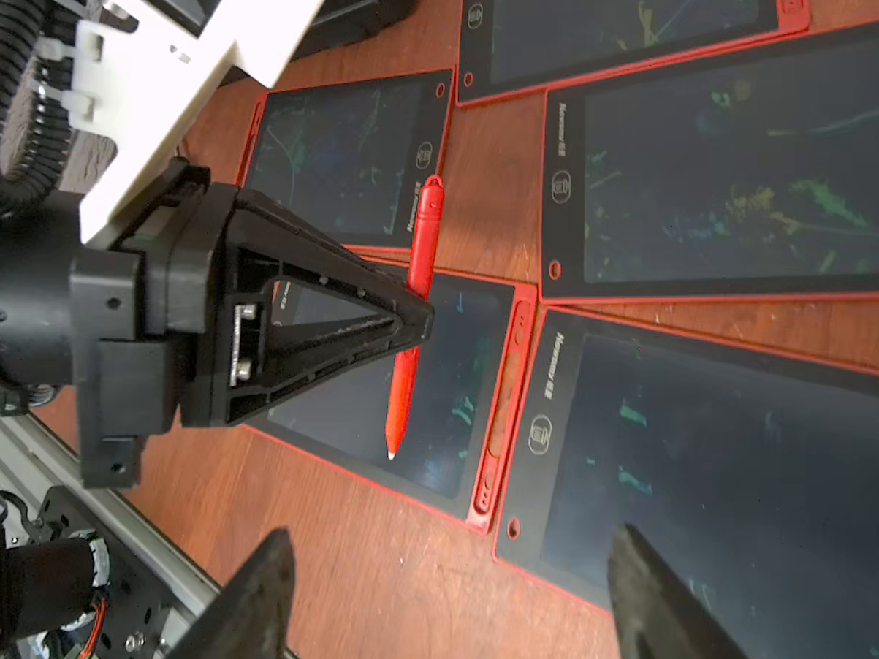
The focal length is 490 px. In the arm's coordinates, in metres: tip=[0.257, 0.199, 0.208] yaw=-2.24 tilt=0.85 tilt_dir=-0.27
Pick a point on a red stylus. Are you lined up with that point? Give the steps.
Red stylus: at (402, 389)
Spot straight below the gripper: (609, 486)
Gap right in the image ≈ -0.076 m
Gap up in the image ≈ 0.042 m
Image right, in the arm's axes = (cos(yaw), sin(yaw)) = (cos(-2.24), sin(-2.24)) = (-0.620, -0.784)
Image up, in the arm's axes = (-sin(yaw), cos(yaw)) = (0.784, -0.620)
Move = gap right × image right + gap up × image up = -0.076 × (-0.620, -0.784) + 0.042 × (0.784, -0.620) = (0.080, 0.034) m
Target = tip + move = (0.257, 0.199) + (0.080, 0.034) = (0.337, 0.233) m
Distance to move = √(0.080² + 0.034²) = 0.087 m
Lined up (within 0.02 m)? 0.087 ≥ 0.02, so no
